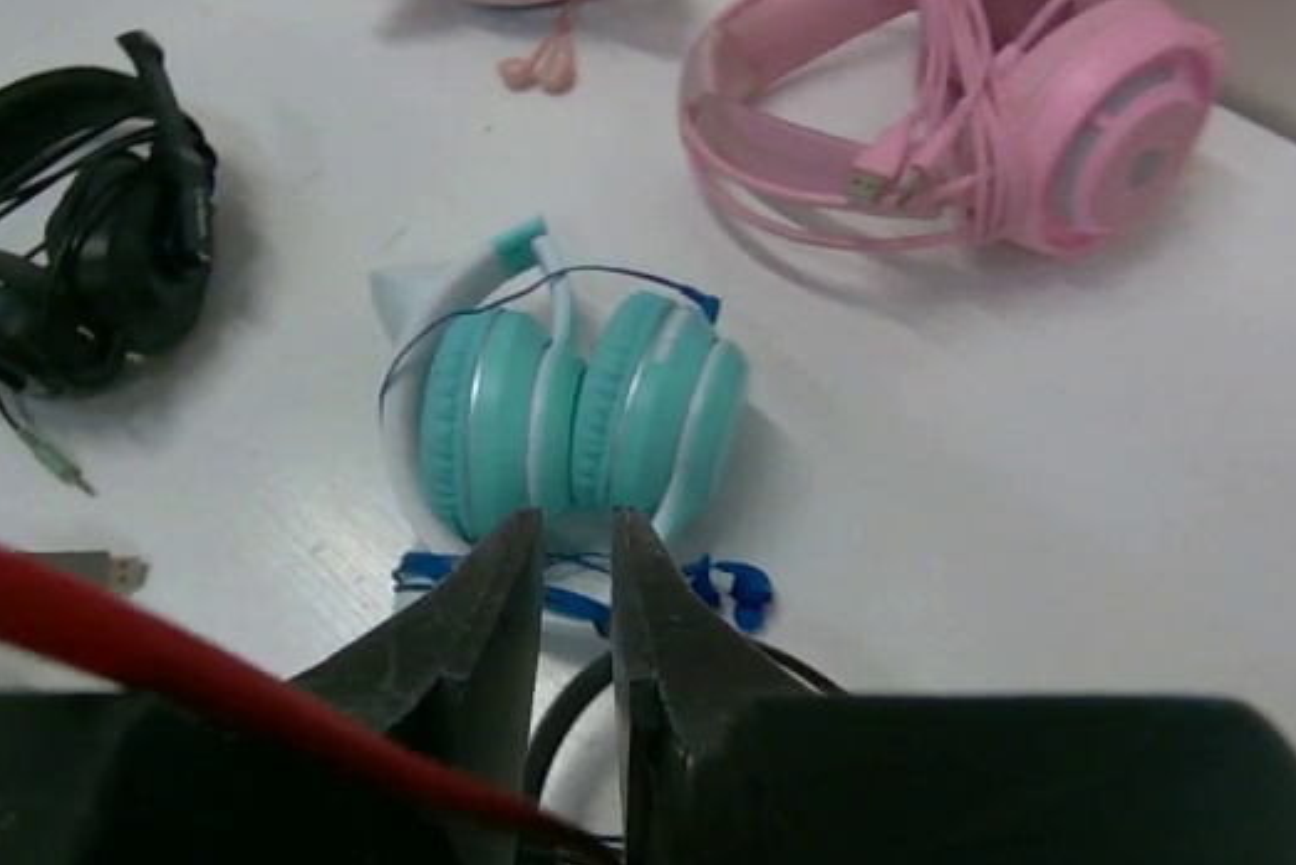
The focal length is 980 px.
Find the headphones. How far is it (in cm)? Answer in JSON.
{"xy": [1066, 90], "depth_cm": 36.1}
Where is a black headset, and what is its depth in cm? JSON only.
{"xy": [53, 328], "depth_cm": 39.2}
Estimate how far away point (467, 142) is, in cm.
49.6
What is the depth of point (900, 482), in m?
0.394
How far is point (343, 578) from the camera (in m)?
0.396
